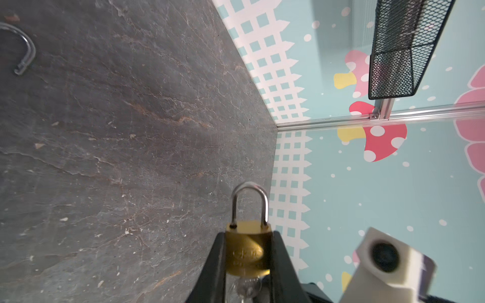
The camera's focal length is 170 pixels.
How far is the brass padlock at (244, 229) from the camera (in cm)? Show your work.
Real span ≈ 2.3 cm
Endpoints: (226, 229), (271, 229)
Span in pixels = 271 − 226 = 45 px
Distance from the camera = focal length × real span ÷ span in pixels = 170 × 2.3 ÷ 45 = 8.7 cm
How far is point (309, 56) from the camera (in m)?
0.546
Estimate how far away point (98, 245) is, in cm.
20.7
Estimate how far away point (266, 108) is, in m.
0.721
